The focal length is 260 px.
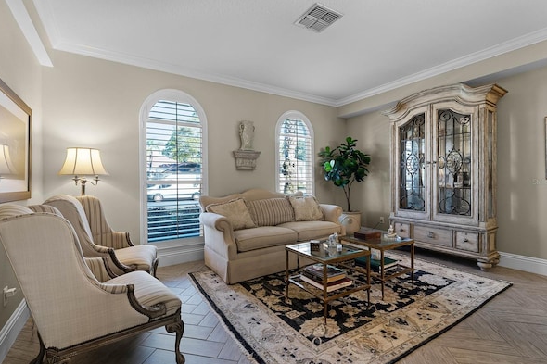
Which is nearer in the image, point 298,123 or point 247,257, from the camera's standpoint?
point 247,257

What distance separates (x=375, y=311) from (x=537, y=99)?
134 inches

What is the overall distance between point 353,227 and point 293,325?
3.01m

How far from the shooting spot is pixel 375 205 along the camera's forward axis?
520 cm

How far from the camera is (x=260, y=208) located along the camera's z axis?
12.8 feet

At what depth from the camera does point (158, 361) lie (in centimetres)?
172

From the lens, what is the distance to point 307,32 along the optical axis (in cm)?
297

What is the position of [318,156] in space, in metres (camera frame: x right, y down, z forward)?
(0.91, -0.51, 5.36)

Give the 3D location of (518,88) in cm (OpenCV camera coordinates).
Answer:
(320, -122, 349)

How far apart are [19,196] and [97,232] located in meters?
0.70

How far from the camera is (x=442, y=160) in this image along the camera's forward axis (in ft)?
12.6

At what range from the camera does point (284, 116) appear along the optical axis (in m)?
4.86

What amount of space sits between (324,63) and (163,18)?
2.15 metres

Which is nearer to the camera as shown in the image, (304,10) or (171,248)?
(304,10)

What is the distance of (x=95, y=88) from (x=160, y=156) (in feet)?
3.65

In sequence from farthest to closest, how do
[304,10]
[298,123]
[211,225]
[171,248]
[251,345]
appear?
[298,123] → [171,248] → [211,225] → [304,10] → [251,345]

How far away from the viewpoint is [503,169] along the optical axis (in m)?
3.61

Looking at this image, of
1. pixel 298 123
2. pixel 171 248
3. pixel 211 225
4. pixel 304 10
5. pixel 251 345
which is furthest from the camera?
pixel 298 123

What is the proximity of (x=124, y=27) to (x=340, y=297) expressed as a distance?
3.51 m

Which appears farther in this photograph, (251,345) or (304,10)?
(304,10)

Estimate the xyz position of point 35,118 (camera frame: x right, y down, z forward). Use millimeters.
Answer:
(-2505, -673, 2719)

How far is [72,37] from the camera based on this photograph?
295 centimetres

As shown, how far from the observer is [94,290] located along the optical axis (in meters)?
1.43
